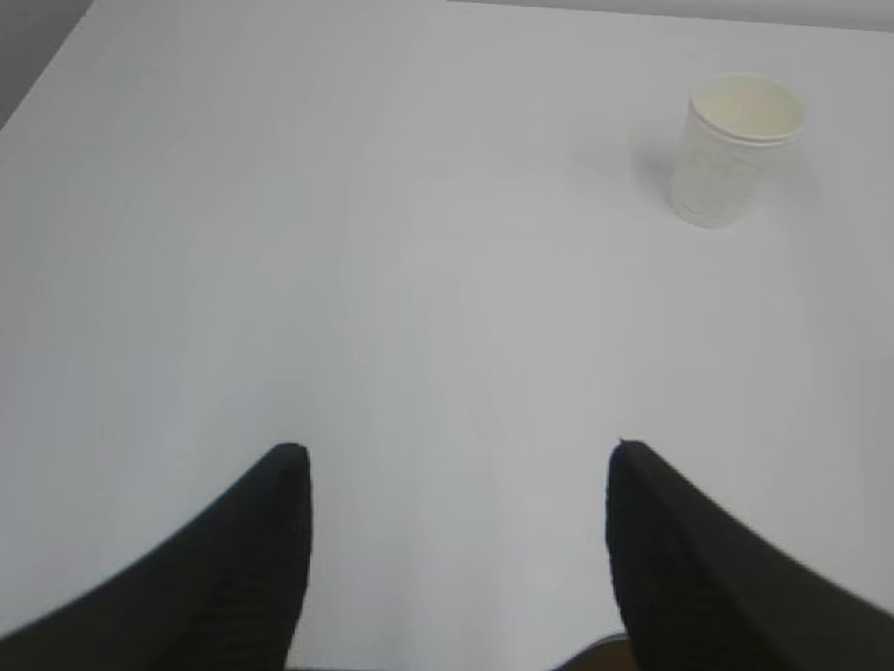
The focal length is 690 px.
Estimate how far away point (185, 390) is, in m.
0.41
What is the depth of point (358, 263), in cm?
47.2
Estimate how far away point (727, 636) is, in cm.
7.4
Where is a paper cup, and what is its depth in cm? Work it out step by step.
Position in the image: (743, 118)
Opposite edges: (687, 119), (761, 172)
Size in pixels = √((761 − 687)² + (172 − 119)²) = 91 px
Real size ≈ 5.9 cm
Distance = focal length × real size / size in pixels = 690 × 5.9 / 91 = 44.7 cm
